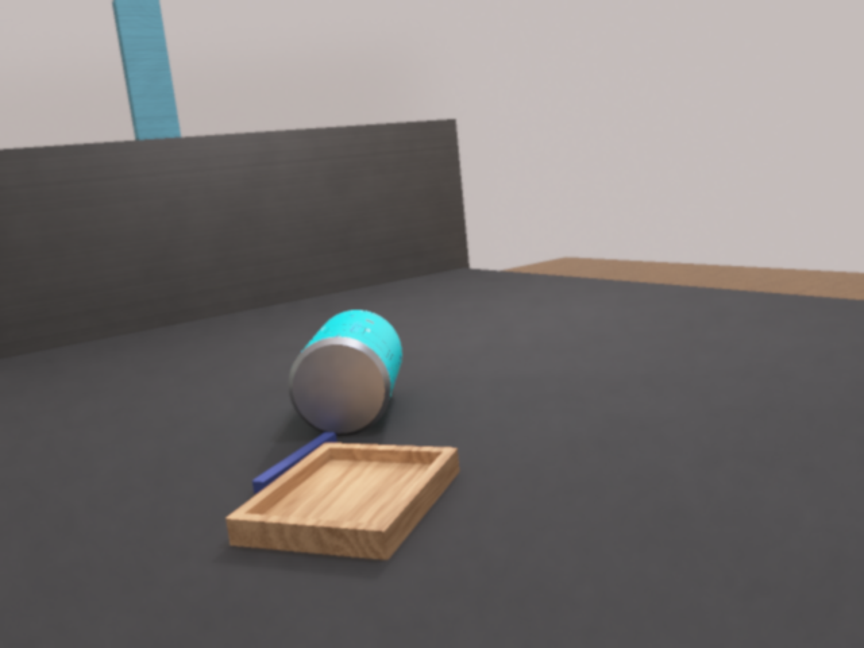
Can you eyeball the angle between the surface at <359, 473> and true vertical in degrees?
90 degrees.

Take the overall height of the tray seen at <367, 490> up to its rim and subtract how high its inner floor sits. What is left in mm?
9 mm.

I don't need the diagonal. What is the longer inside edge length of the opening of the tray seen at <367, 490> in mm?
97 mm.

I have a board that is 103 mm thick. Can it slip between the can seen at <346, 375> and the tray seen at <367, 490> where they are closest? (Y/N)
N.

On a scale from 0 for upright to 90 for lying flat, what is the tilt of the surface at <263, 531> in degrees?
0 degrees.

